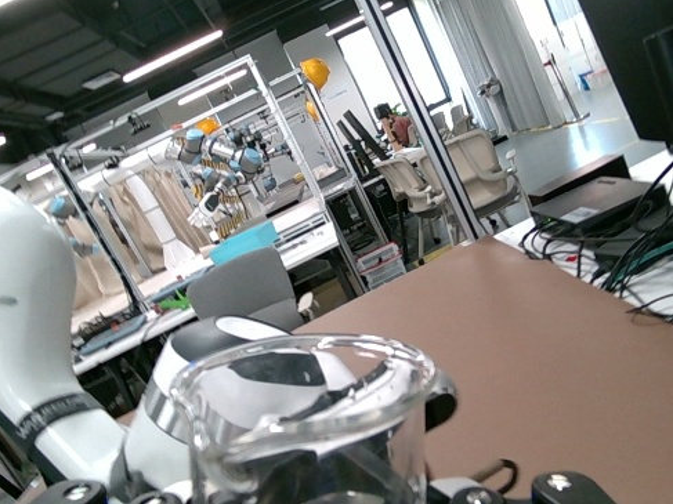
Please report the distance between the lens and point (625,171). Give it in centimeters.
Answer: 119.7
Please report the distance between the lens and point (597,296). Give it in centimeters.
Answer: 78.5
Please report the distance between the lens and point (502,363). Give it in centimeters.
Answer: 74.5
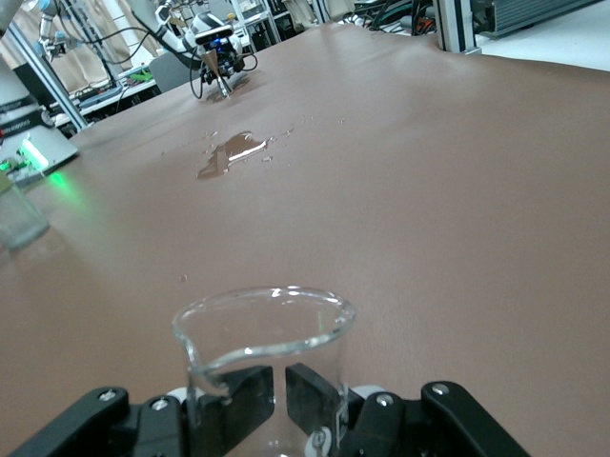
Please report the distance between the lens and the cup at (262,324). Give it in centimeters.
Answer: 25.7
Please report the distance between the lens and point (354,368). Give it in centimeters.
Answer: 20.9
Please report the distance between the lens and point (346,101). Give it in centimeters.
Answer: 60.3
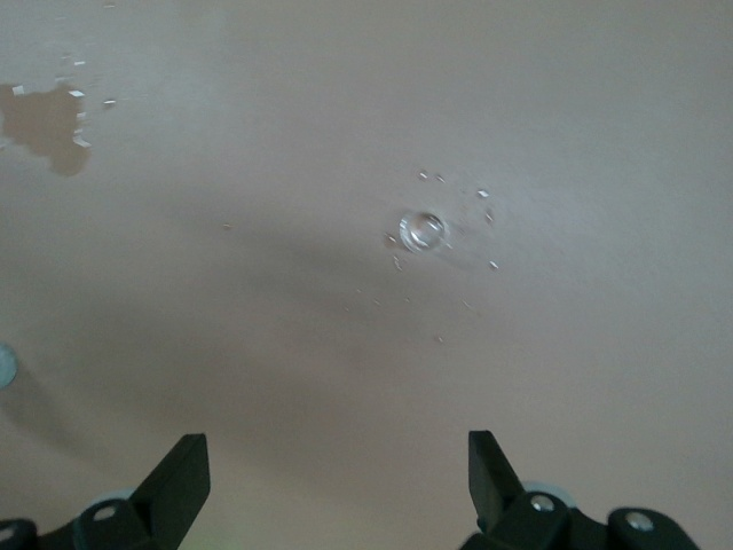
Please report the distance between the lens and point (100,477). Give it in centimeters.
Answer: 67.0
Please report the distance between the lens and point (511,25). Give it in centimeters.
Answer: 49.4
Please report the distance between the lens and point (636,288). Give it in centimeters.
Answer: 50.2
